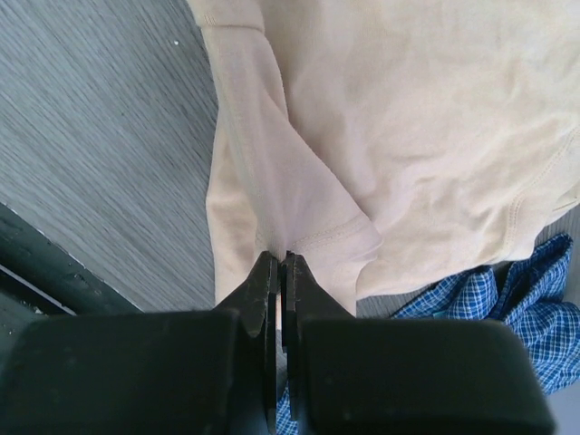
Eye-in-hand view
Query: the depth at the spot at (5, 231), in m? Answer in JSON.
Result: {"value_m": 0.180}
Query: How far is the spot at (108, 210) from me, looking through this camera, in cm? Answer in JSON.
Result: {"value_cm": 17.5}
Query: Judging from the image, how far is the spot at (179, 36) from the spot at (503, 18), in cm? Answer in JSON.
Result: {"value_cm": 14.7}
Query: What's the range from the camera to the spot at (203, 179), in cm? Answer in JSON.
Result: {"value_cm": 17.9}
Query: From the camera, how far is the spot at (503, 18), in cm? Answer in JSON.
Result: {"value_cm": 16.4}
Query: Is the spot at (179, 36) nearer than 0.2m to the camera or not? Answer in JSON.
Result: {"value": true}
